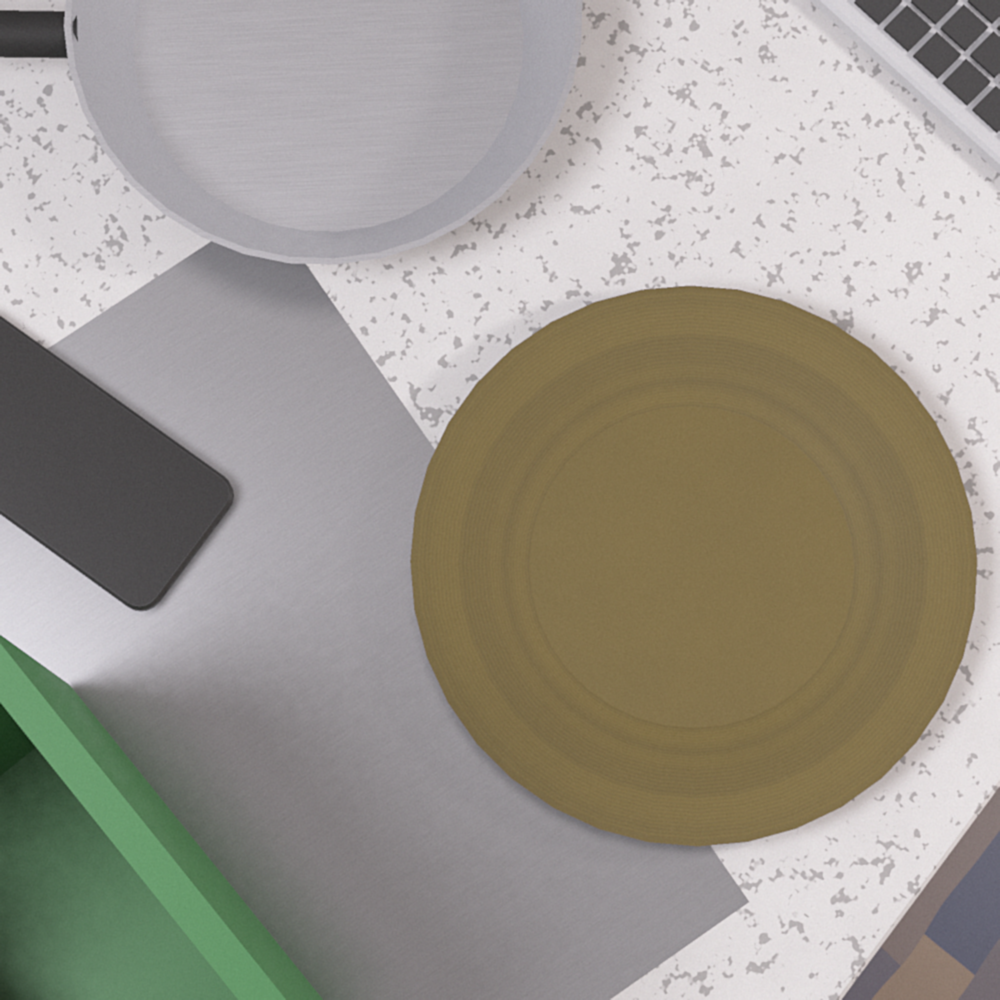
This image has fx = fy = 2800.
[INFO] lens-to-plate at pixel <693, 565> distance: 4 ft
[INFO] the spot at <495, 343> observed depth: 4 ft
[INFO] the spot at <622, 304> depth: 4 ft
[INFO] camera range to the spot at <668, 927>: 4 ft
